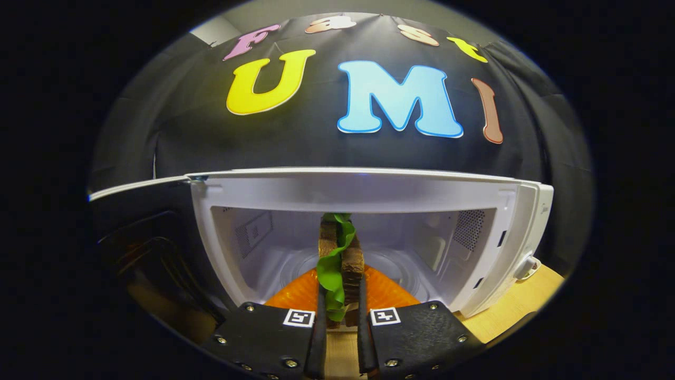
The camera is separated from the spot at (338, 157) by 0.414 m.
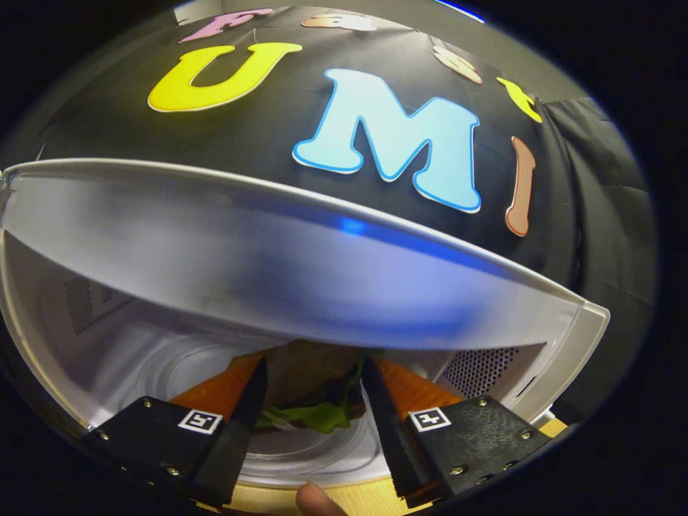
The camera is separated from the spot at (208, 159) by 0.301 m.
